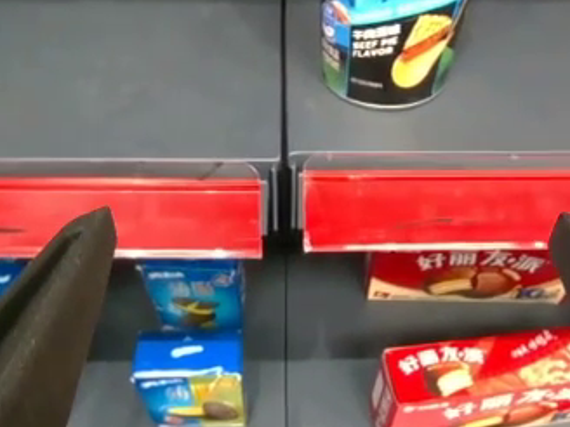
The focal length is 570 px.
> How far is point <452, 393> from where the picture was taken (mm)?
496 millimetres
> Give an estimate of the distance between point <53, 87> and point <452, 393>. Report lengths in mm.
400 millimetres
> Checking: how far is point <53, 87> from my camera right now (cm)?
30.8 centimetres
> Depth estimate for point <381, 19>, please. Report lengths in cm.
25.9 centimetres
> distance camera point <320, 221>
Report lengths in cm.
27.6 centimetres
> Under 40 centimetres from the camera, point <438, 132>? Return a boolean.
true
